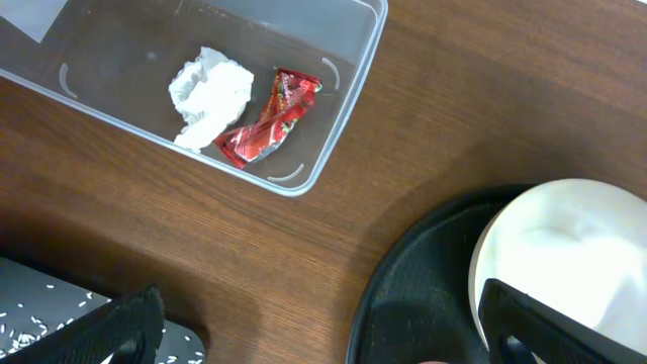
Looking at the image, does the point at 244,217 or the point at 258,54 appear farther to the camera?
the point at 258,54

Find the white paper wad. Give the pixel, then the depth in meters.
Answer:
(210,90), 0.310 meters

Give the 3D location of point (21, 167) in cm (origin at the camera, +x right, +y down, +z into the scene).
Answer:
(-29.6, -1.5, 31.8)

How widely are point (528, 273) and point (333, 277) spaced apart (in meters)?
0.19

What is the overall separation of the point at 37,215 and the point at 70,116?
10.2cm

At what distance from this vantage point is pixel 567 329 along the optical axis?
6.4cm

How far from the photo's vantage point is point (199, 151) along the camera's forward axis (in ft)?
1.07

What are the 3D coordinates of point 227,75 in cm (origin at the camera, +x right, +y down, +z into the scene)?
(-9.3, -10.4, 31.6)

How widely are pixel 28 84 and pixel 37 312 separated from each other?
0.23 meters

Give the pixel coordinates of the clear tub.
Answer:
(348,91)

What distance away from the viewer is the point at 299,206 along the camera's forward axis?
1.070 feet

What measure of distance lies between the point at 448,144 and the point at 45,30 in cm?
42.6

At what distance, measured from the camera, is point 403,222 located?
0.33 meters

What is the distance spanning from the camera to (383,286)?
1.018 feet

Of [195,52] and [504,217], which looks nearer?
[504,217]

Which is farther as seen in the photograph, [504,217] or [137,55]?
[137,55]

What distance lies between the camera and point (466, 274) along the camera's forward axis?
318 mm

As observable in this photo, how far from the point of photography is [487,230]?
287 mm

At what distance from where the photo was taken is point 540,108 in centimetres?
36.1
